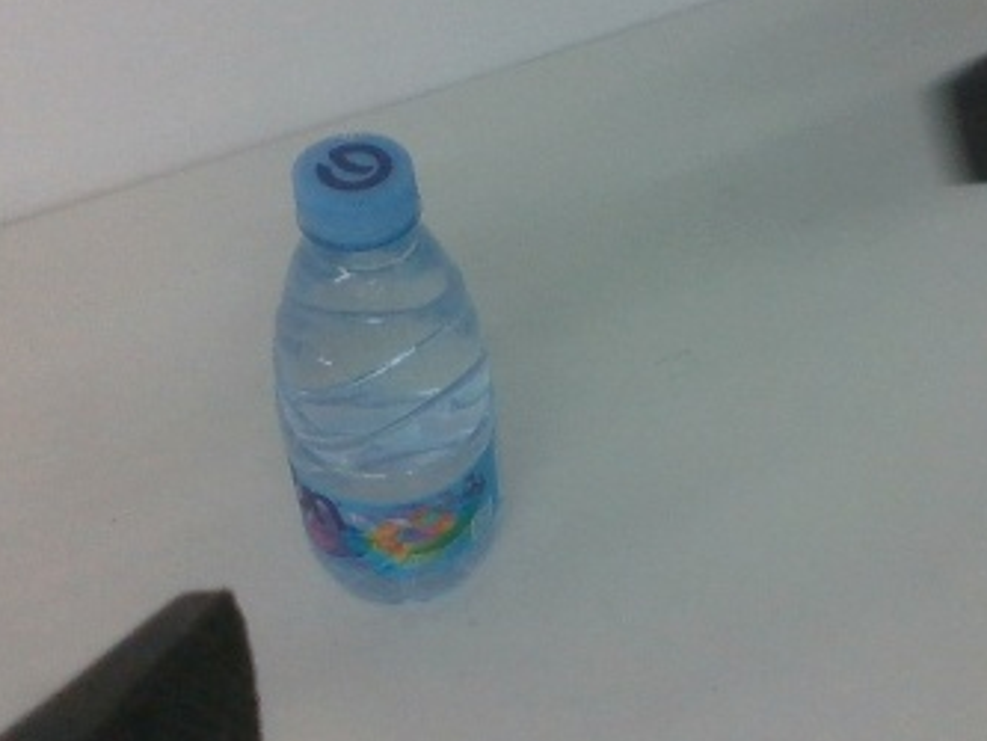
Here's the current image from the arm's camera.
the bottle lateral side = left
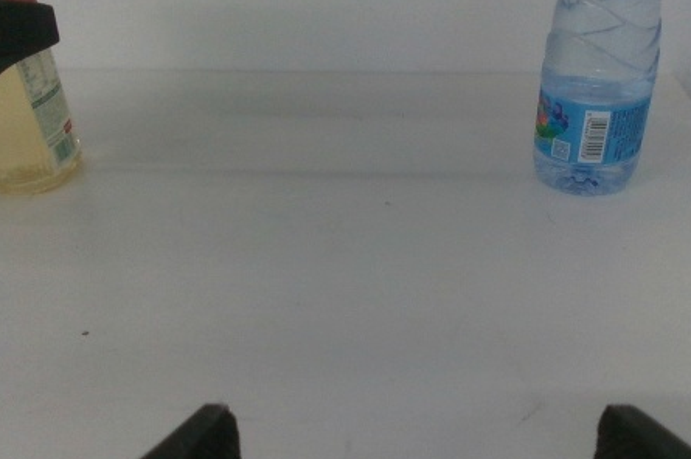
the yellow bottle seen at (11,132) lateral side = left
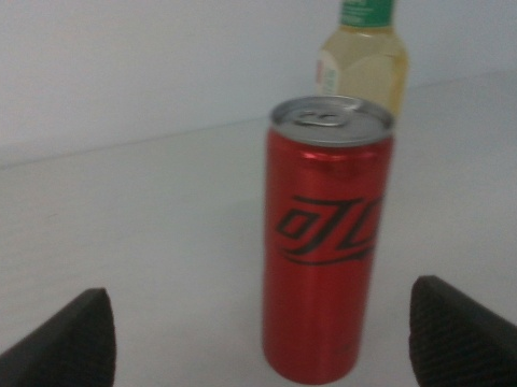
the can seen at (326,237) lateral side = right
